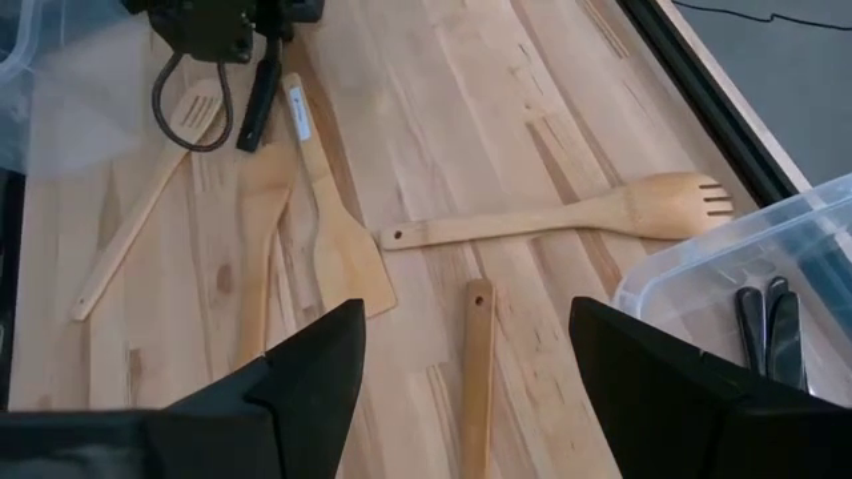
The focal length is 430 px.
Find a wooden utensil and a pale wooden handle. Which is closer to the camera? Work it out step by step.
Wooden utensil: at (672, 205), depth ~ 35.4 cm
Pale wooden handle: at (113, 253), depth ~ 46.3 cm
Compare the depths: 35.4 < 46.3
Closer to the camera: wooden utensil
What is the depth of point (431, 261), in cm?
39.3
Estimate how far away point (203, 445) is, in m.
0.042
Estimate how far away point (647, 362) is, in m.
0.074
